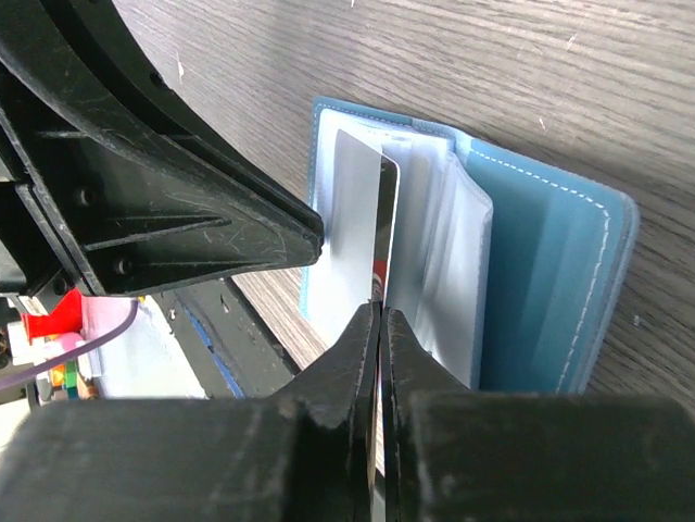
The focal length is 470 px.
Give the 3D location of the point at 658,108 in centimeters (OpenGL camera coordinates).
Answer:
(7.1, 3.5, -10.1)

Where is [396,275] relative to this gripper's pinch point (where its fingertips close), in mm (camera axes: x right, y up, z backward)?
(6, 13, -6)

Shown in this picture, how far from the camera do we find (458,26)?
14.3 centimetres

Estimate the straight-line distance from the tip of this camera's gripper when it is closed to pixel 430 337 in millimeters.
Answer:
19

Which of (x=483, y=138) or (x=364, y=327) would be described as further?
(x=483, y=138)

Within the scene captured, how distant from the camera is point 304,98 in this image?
0.714ft

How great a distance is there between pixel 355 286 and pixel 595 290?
87mm

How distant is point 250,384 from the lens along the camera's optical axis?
0.998ft

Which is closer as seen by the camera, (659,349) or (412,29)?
(659,349)

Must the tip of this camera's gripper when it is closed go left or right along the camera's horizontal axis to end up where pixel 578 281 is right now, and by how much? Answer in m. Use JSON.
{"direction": "right", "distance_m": 0.048}

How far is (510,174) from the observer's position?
12.8 centimetres

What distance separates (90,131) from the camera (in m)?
0.142

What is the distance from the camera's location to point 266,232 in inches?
6.87

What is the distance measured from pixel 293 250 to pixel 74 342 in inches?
31.01

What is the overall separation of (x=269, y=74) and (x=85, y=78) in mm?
111

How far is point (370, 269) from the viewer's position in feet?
0.526

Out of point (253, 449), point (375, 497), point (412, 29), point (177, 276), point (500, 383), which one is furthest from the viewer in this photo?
point (177, 276)

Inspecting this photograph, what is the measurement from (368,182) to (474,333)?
60mm

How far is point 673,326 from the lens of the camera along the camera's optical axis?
0.103m

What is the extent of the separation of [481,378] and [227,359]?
0.226 metres

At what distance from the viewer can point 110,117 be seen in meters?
0.147

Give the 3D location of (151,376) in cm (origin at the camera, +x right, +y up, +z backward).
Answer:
(-19.8, -11.8, -49.5)

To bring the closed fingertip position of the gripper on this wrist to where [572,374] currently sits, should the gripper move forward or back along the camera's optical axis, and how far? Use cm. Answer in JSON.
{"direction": "back", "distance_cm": 3.2}

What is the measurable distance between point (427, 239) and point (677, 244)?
7.0 cm

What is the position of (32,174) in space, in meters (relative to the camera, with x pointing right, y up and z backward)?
(-0.094, 0.026, -0.149)

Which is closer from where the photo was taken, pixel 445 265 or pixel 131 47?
pixel 445 265

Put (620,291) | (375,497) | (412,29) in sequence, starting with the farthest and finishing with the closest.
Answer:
(412,29) > (620,291) > (375,497)
